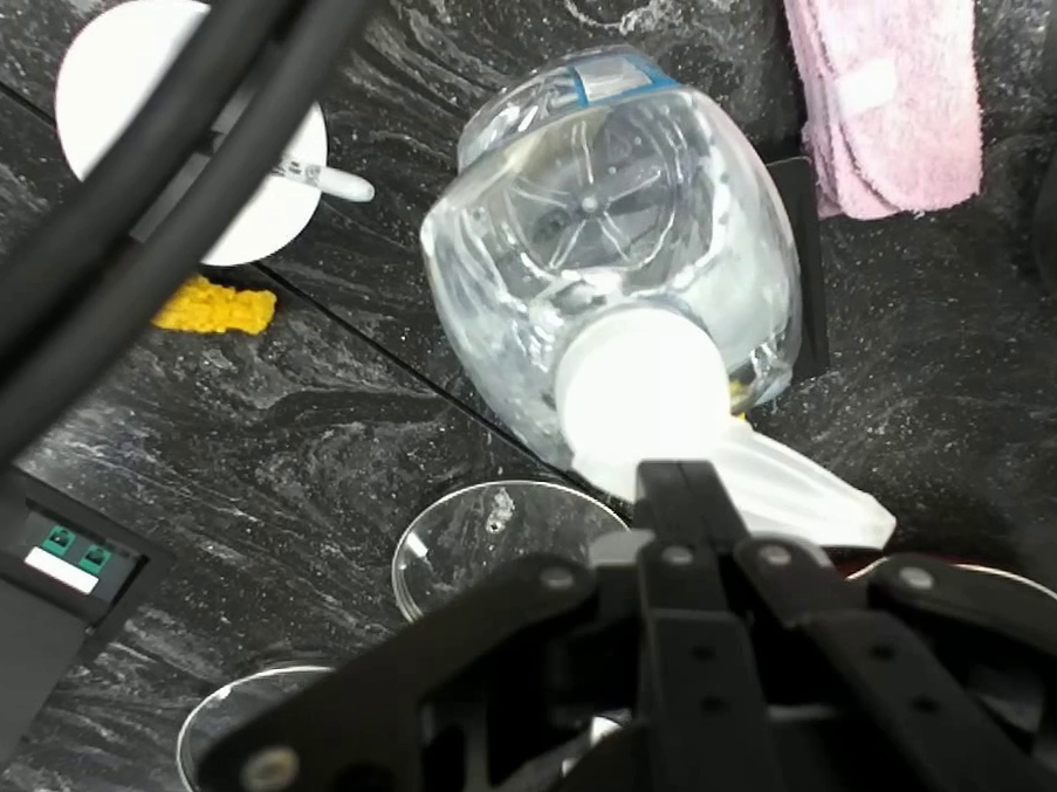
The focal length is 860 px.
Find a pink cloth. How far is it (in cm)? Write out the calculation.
Location: (892, 138)
Endpoints: (809, 110), (977, 101)
Apparent size = √((977 − 809)² + (110 − 101)²) = 168 px
True size ≈ 7.7 cm
Distance from the camera = focal length × true size ÷ apparent size = 860 × 7.7 ÷ 168 = 39.4 cm
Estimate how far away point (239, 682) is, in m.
0.664
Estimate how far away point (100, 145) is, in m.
0.401
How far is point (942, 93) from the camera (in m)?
0.395
